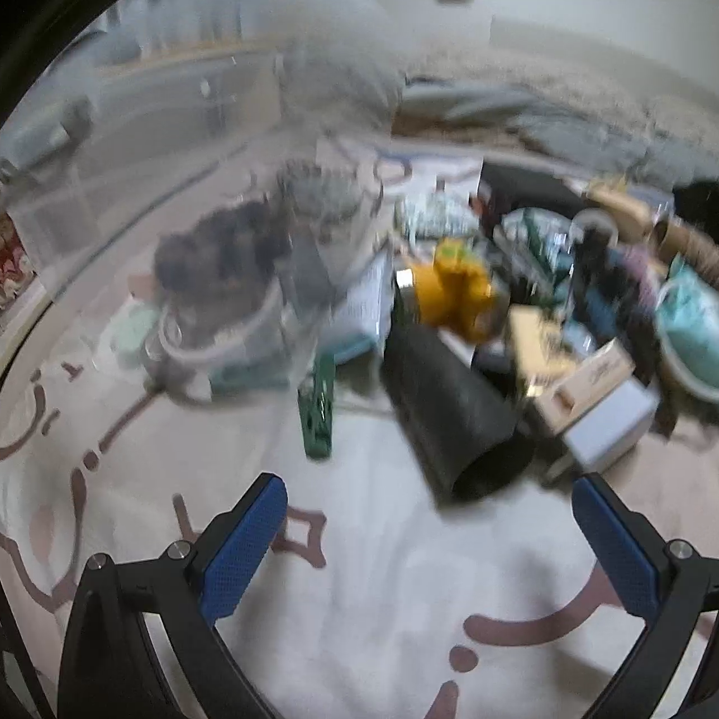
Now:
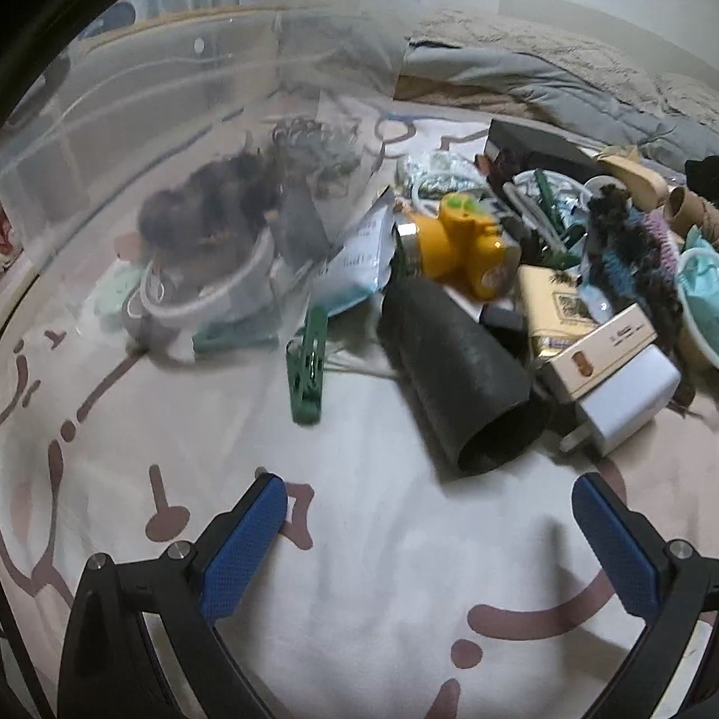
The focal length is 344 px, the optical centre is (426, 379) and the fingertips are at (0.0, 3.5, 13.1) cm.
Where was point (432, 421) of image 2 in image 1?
[430, 455]
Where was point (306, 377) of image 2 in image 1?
[318, 417]
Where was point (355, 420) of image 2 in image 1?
[361, 455]
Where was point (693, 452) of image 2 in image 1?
[675, 474]
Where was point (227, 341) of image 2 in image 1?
[242, 382]
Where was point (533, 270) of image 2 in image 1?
[522, 313]
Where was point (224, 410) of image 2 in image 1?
[241, 445]
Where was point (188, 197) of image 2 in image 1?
[202, 246]
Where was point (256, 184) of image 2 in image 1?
[266, 235]
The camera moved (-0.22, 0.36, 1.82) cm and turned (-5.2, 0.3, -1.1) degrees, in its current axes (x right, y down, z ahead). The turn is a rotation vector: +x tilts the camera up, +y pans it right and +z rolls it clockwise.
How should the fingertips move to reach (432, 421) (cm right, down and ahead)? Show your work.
Match in image 1: (430, 455)
Lens distortion: small
Without the rotation = (430, 455) rotated by (5.2, -0.3, 1.1) degrees = (427, 423)
Shift in x = 427 - 432 = -5 px, too small to triangulate
Estimated depth ≈ 13.2 cm
Right of the camera = (x - centre x) · depth / focal length = (432 - 426) · 13.2 / 344 = 0.2 cm
Down from the camera = (y - centre y) · depth / focal length = (421 - 379) · 13.2 / 344 = 1.6 cm
Offset = (right, down, depth) - fingertips = (0.2, 1.6, 13.2) - (0.0, 3.5, 13.1) = (0.2, -1.9, 0.1) cm
Between the fingers? maybe
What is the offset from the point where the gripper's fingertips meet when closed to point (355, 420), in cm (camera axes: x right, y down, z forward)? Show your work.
Match in image 1: (361, 455)
Lens distortion: small
Without the rotation = (361, 455) rotated by (5.2, -0.3, 1.1) degrees = (359, 422)
Shift in x = 359 - 355 = 4 px, too small to triangulate
Estimated depth ≈ 14.4 cm
Right of the camera ≈ -3.1 cm
Down from the camera ≈ 1.8 cm
Offset = (right, down, depth) - fingertips = (-3.1, 1.8, 14.4) - (0.0, 3.5, 13.1) = (-3.1, -1.7, 1.3) cm
Between the fingers? no
